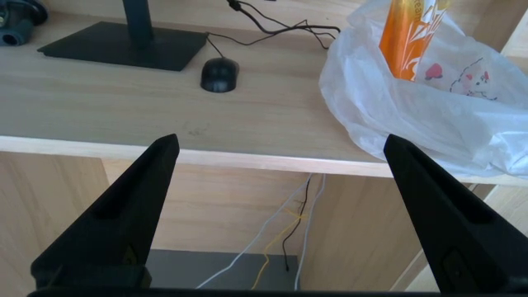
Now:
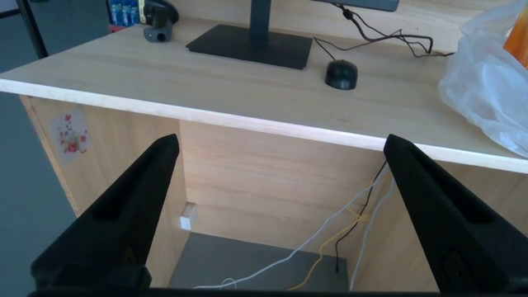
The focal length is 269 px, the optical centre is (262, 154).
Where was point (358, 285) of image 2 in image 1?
[306, 282]
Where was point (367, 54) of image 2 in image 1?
[269, 49]
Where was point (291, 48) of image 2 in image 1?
[177, 46]
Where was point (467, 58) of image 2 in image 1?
[337, 51]
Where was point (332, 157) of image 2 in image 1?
hidden
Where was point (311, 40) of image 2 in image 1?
[206, 35]
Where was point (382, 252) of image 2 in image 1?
[320, 250]
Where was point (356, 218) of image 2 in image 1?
[296, 216]
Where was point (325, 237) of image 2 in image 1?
[271, 237]
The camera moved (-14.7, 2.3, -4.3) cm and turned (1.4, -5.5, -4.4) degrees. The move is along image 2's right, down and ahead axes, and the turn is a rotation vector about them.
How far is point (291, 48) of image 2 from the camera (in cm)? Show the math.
Match in image 1: (177, 46)
Lens distortion: small
Without the rotation = (177, 46) rotated by (-1.4, 5.5, 4.4) degrees = (213, 51)
Disparity in x = 213 − 291 = -78 px
Pixels from centre = 213 − 262 = -49 px
Depth = (focal length × move right − pixels from centre × move ahead) ÷ disparity = (269 × (-14.7) − (-49) × (-4.3)) ÷ (-78) = (-3954.3 − 210.7) ÷ (-78) = -4165 ÷ (-78) = 53.4 cm
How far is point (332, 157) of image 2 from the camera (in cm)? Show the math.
Match in image 1: hidden, so can't triangulate
Estimated depth ≈ 87.1 cm
